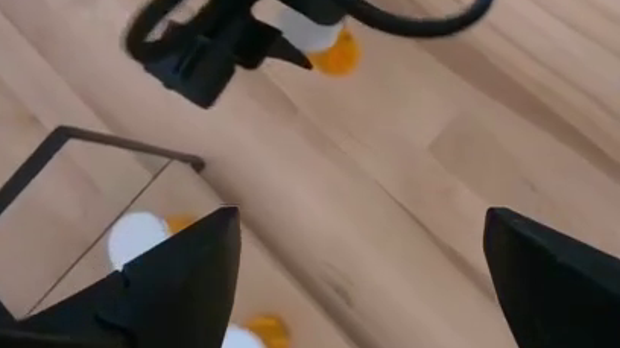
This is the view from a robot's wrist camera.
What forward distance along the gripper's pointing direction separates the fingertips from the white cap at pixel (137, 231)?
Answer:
19.5 centimeters
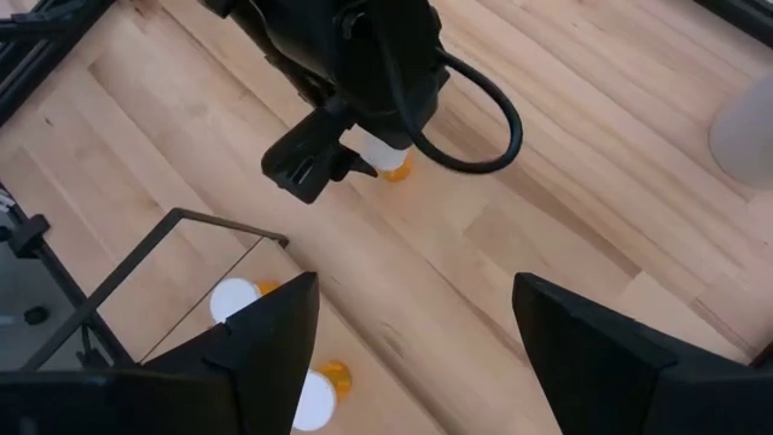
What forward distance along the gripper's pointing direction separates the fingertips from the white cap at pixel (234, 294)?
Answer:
19.5 centimeters
